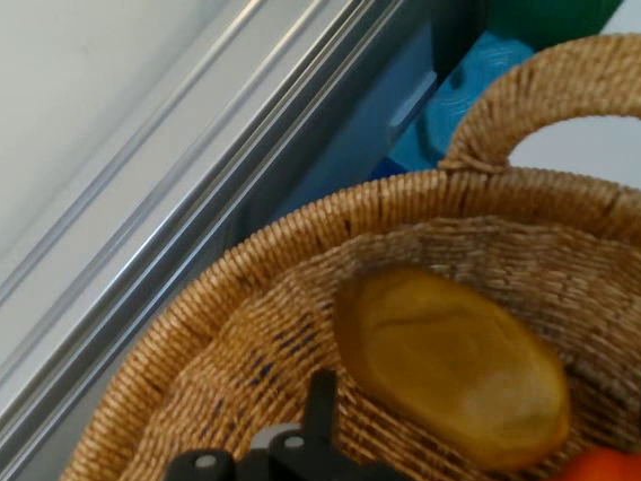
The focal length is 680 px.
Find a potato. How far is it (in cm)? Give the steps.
Position in the image: (449, 368)
Edges: (342, 287), (565, 440)
Size in pixels = √((565 − 342)² + (440 − 287)²) = 270 px
Real size ≈ 9.1 cm
Distance = focal length × real size ÷ size in pixels = 680 × 9.1 ÷ 270 = 22.9 cm
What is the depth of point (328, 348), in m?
0.272
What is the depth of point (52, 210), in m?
0.365
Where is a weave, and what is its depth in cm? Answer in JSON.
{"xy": [222, 328], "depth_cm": 23.8}
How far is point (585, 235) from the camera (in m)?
0.236
